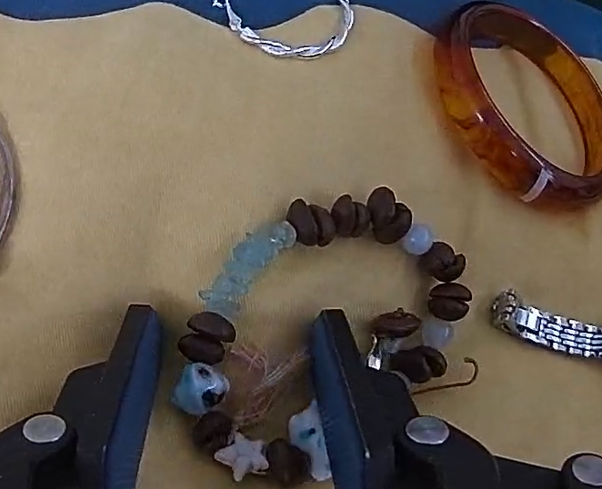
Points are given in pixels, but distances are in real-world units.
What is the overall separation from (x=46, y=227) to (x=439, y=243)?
0.299 ft

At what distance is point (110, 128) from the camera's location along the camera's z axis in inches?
4.88

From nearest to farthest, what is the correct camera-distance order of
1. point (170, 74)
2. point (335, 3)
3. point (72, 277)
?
point (72, 277) → point (170, 74) → point (335, 3)

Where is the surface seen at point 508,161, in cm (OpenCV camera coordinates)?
(5.8, -2.2, 14.7)

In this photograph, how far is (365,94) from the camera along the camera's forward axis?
5.87 inches

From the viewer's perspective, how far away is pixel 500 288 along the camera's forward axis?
13.9 cm

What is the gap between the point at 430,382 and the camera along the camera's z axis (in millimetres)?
125

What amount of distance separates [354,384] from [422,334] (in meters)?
0.039

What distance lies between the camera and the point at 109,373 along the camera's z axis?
3.49 inches

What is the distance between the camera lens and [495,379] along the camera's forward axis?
12.8cm

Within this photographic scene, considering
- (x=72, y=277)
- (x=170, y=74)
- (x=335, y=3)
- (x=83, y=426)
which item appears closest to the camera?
(x=83, y=426)

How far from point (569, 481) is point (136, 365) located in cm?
7.2

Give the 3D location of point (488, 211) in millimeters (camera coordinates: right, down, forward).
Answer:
(51, -8, 147)

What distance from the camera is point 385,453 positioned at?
79 millimetres

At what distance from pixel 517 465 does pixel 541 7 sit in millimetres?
194

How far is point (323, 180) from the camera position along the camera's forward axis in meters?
0.134

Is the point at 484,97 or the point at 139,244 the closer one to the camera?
the point at 139,244

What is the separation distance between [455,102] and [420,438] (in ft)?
0.339

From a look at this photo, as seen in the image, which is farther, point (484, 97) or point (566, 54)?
point (566, 54)

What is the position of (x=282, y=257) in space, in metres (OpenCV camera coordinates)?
(-0.004, 0.003, 0.123)

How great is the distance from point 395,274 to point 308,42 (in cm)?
6.9

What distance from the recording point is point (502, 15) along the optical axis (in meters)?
0.174

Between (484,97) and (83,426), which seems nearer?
(83,426)
